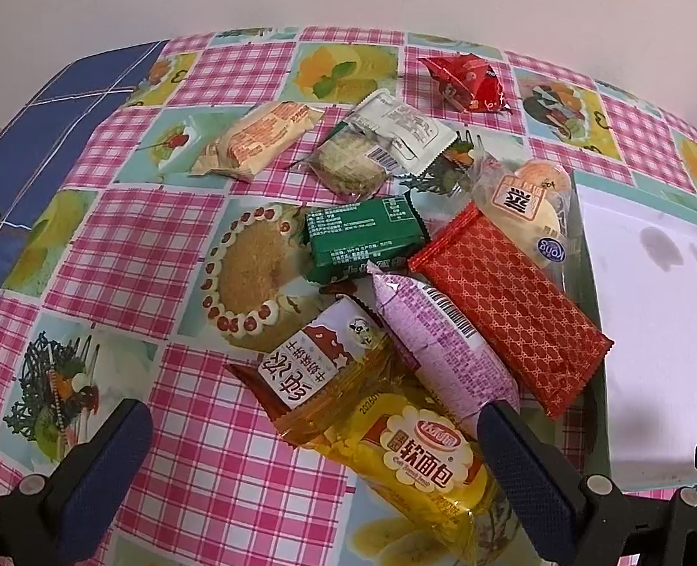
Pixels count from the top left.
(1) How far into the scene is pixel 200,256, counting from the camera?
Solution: Approx. 25.2 centimeters.
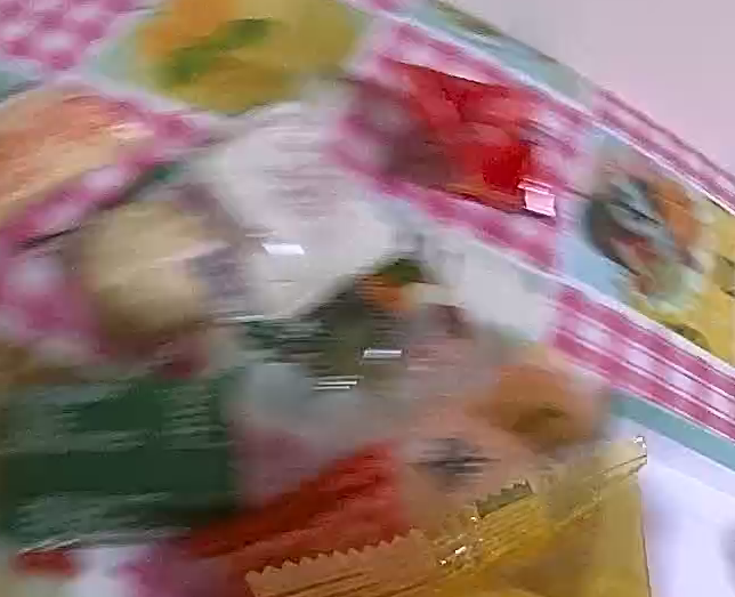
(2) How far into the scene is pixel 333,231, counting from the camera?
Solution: Approx. 27.0 centimeters.
